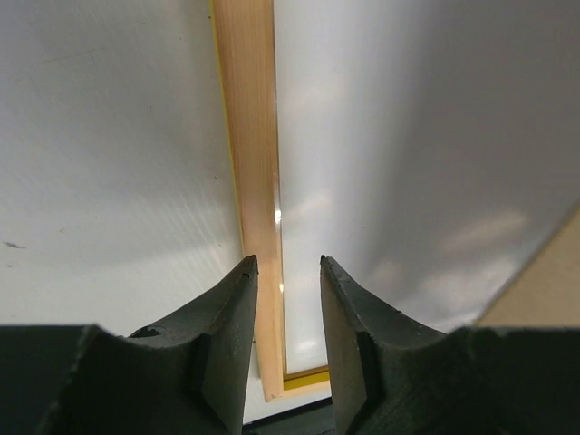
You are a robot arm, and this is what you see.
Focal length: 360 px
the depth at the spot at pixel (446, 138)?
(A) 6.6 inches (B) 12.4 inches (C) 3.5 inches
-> (A)
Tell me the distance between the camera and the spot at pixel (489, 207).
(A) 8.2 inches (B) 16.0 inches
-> (A)
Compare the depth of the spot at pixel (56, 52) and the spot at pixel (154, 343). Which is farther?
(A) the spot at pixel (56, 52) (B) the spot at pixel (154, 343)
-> (A)
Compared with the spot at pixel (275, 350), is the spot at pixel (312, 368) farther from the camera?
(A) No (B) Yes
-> (B)
